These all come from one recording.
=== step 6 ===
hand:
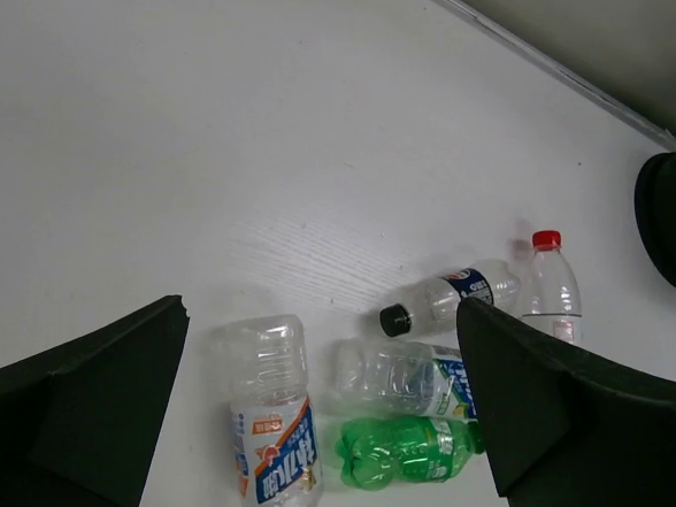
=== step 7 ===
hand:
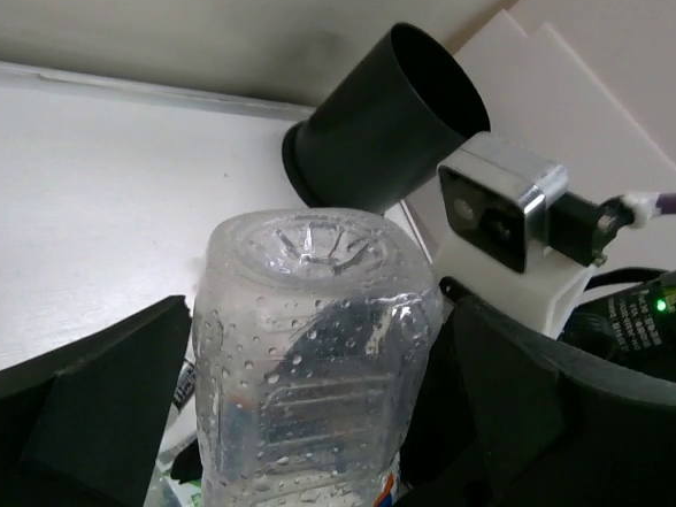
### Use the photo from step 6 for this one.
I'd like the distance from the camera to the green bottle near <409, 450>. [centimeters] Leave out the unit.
39.4

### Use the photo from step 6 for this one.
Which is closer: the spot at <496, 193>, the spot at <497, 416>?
spot at <497, 416>

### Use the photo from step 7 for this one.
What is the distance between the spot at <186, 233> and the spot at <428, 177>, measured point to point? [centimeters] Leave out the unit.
36.2

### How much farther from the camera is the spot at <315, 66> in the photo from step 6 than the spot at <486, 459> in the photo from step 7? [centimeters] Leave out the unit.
38.0

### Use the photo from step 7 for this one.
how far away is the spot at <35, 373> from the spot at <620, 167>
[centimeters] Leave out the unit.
86.7

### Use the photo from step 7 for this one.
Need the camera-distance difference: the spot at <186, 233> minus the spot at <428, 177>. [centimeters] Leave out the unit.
-12.0

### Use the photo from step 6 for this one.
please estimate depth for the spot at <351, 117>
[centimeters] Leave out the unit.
50.1

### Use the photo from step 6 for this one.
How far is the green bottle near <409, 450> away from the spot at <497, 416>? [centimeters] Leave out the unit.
31.1

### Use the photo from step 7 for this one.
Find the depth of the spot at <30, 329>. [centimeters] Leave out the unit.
41.6

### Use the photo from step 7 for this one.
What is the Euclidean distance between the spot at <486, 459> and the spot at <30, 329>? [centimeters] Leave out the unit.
44.4

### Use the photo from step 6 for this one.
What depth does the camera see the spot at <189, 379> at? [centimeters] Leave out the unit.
38.5

